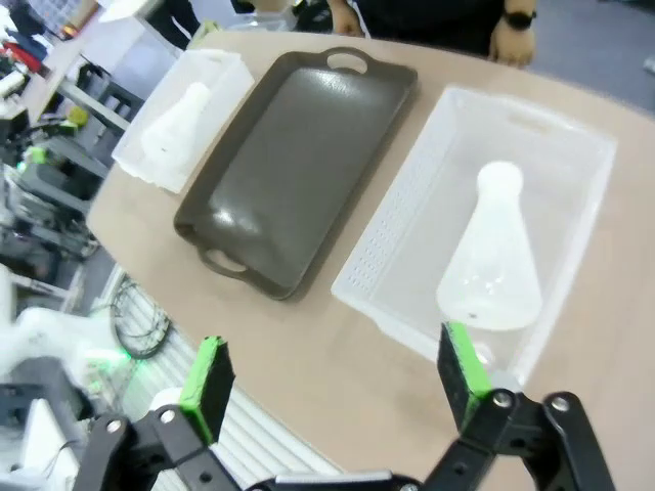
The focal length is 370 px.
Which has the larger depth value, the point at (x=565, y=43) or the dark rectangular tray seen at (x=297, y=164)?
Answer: Looks like the point at (x=565, y=43).
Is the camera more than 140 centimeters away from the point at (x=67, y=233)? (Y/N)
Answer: Y
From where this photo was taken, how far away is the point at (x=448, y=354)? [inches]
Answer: Close to 5.3 inches.
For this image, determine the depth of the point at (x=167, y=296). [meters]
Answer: 0.597 meters.
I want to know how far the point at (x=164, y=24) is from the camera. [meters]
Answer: It's about 2.006 meters away.
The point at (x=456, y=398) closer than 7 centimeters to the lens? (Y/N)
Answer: N
